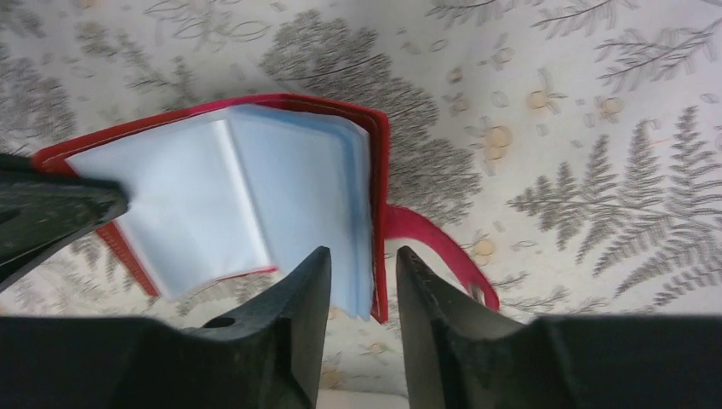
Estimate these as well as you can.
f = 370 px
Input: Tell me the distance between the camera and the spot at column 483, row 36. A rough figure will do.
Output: Approximately 167 mm.
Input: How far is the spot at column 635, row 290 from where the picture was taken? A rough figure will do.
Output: Approximately 200 mm.
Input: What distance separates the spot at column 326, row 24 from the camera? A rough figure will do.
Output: Approximately 174 mm.
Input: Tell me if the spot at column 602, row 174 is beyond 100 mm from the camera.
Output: Yes.
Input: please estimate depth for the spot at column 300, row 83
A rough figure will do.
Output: Approximately 184 mm.
